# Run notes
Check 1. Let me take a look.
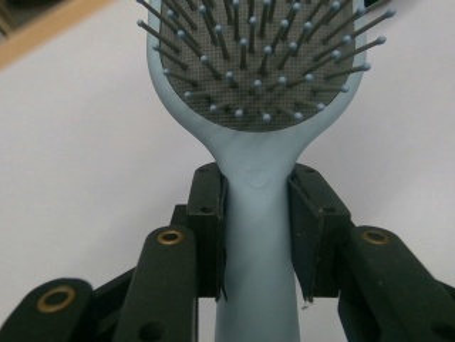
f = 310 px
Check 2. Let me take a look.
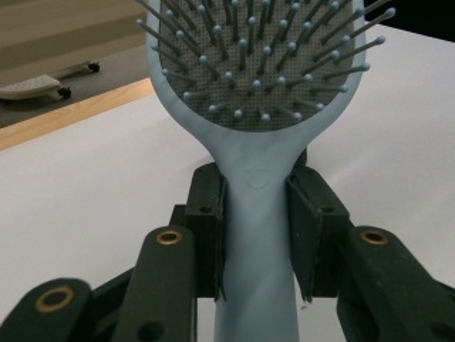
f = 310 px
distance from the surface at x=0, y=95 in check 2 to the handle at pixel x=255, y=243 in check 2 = 78.2 inches
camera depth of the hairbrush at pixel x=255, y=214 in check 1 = 3.3 inches
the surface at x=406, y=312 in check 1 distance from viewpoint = 1.9 inches
